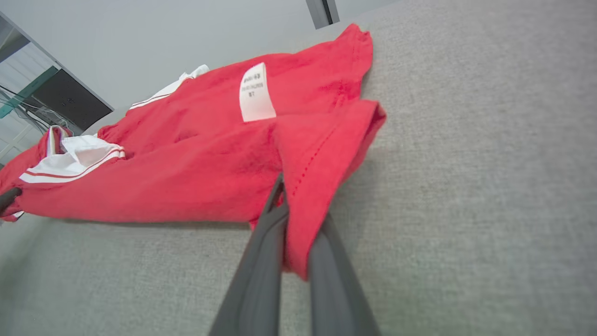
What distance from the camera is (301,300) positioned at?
0.358ft

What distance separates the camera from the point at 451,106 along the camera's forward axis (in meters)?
0.14

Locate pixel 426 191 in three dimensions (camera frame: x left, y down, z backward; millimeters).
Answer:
(-66, 14, -115)

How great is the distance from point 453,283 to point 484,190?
46mm

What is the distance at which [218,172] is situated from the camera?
0.14 m

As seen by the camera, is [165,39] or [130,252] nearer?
[130,252]

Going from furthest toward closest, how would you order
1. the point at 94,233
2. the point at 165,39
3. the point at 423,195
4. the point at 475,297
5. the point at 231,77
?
the point at 165,39 → the point at 231,77 → the point at 94,233 → the point at 423,195 → the point at 475,297

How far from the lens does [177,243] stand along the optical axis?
0.533ft

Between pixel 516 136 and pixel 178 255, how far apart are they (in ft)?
0.70

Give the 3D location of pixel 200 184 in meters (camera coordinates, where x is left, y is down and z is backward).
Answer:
(0.064, 0.013, -0.149)

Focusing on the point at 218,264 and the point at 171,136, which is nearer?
the point at 218,264

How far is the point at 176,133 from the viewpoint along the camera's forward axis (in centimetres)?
23.8

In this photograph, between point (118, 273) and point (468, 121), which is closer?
point (468, 121)

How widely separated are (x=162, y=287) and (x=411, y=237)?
15.6 cm

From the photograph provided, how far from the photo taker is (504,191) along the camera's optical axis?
0.10m

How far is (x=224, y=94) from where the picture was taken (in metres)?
0.26

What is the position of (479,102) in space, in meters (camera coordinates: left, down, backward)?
(-0.109, -0.037, -0.132)

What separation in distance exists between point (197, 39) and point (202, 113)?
0.56 m

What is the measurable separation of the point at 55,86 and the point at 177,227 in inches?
86.33

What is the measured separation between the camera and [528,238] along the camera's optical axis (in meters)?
0.09

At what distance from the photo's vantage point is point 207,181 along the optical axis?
14.7 cm

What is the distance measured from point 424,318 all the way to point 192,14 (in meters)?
0.77

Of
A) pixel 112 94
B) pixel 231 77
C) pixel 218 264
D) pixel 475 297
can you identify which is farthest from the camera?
pixel 112 94
